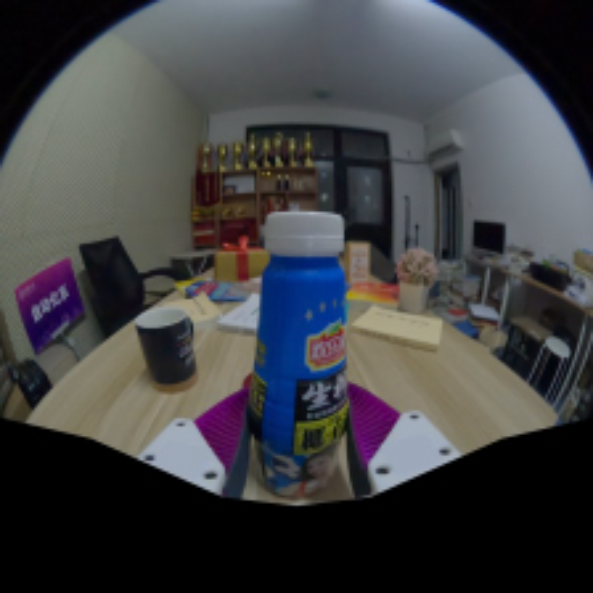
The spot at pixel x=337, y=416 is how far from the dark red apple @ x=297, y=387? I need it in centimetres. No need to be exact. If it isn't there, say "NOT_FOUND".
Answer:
NOT_FOUND
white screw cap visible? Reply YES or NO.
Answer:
YES.
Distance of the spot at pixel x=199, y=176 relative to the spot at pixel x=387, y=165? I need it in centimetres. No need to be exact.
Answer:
About 297 cm.
